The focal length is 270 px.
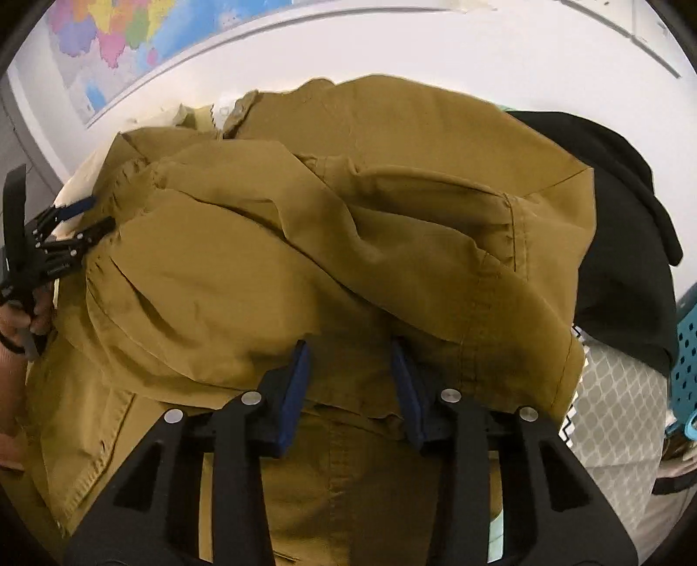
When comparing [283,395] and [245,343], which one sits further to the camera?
[245,343]

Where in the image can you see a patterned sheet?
(619, 414)

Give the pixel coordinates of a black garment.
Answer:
(619,227)

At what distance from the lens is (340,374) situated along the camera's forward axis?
113 millimetres

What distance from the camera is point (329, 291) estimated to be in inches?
4.43

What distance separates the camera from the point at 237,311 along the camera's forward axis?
0.372ft

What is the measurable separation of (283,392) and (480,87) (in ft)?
1.01

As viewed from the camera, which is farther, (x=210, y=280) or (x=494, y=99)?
(x=494, y=99)

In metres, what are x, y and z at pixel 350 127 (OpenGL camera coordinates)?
(-0.001, 0.091, -0.137)

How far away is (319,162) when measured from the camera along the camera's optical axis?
123 mm

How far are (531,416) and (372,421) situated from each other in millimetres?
67

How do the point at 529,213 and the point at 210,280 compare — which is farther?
the point at 210,280

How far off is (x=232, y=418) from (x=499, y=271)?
0.10 metres

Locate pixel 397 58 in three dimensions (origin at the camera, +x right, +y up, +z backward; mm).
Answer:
(47, 236, -202)

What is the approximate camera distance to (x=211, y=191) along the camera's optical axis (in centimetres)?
12.4

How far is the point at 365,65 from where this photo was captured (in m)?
0.22

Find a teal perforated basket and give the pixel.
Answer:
[686, 357]

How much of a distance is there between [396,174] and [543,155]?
94 millimetres

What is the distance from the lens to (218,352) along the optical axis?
0.376 ft

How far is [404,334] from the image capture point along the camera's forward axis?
0.351 ft
